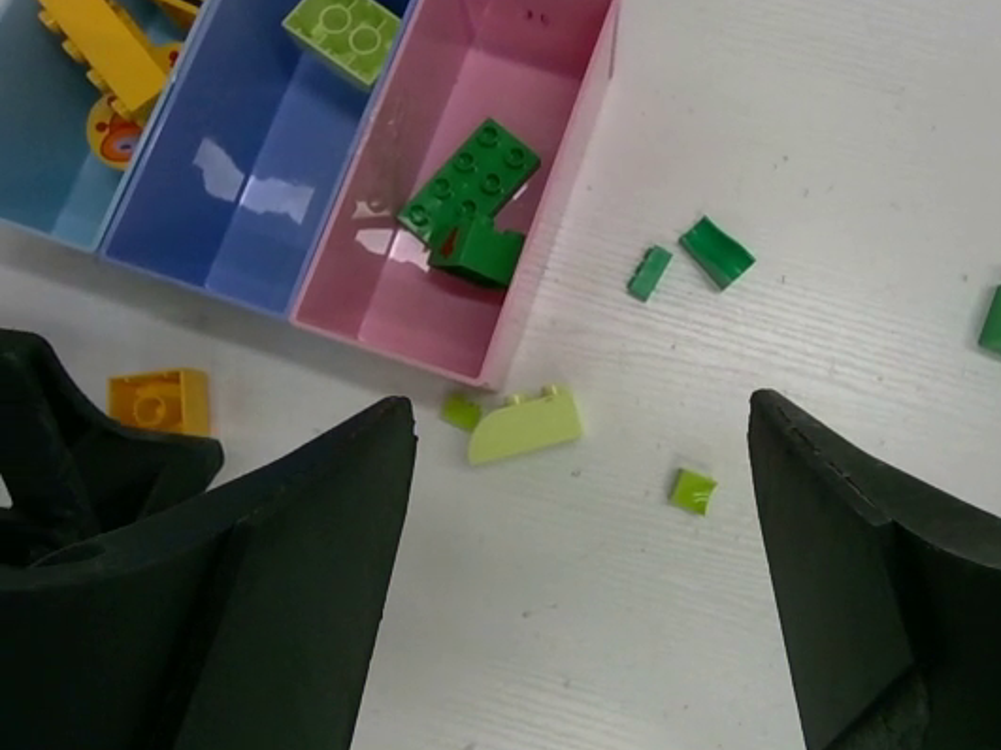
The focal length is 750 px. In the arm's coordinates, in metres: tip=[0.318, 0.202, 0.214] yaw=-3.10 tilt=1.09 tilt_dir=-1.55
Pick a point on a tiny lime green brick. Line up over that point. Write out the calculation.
Tiny lime green brick: pixel (336, 23)
Spot straight below the gripper: (585, 445)
Gap right in the image ≈ -0.105 m
Gap up in the image ≈ 0.176 m
Image right, in the arm's axes = (cos(yaw), sin(yaw)) = (cos(-3.10), sin(-3.10)) = (-0.999, -0.042)
Image up, in the arm's axes = (-sin(yaw), cos(yaw)) = (0.042, -0.999)
Move = gap right × image right + gap up × image up = -0.105 × (-0.999, -0.042) + 0.176 × (0.042, -0.999) = (0.112, -0.171) m
Goal = tip + move = (0.318, 0.202) + (0.112, -0.171) = (0.430, 0.031) m
Distance to move = √(0.112² + (-0.171)²) = 0.204 m
Lined up before moving (within 0.02 m)? 0.204 ≥ 0.02, so no
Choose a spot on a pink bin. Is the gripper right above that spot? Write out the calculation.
Pink bin: pixel (509, 42)
Spot straight below the gripper: (585, 445)
Gap right in the image ≈ -0.034 m
Gap up in the image ≈ 0.187 m
Image right, in the arm's axes = (cos(yaw), sin(yaw)) = (cos(-3.10), sin(-3.10)) = (-0.999, -0.042)
Image up, in the arm's axes = (-sin(yaw), cos(yaw)) = (0.042, -0.999)
Move = gap right × image right + gap up × image up = -0.034 × (-0.999, -0.042) + 0.187 × (0.042, -0.999) = (0.042, -0.185) m
Goal = tip + move = (0.318, 0.202) + (0.042, -0.185) = (0.360, 0.017) m
Distance to move = √(0.042² + (-0.185)²) = 0.190 m
Lined up (within 0.02 m)? 0.190 ≥ 0.02, so no
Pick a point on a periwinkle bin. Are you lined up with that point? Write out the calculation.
Periwinkle bin: pixel (246, 157)
Spot straight below the gripper: (585, 445)
Gap right in the image ≈ -0.153 m
Gap up in the image ≈ 0.128 m
Image right, in the arm's axes = (cos(yaw), sin(yaw)) = (cos(-3.10), sin(-3.10)) = (-0.999, -0.042)
Image up, in the arm's axes = (-sin(yaw), cos(yaw)) = (0.042, -0.999)
Move = gap right × image right + gap up × image up = -0.153 × (-0.999, -0.042) + 0.128 × (0.042, -0.999) = (0.158, -0.121) m
Goal = tip + move = (0.318, 0.202) + (0.158, -0.121) = (0.476, 0.081) m
Distance to move = √(0.158² + (-0.121)²) = 0.199 m
Lined up (within 0.02 m)? 0.199 ≥ 0.02, so no
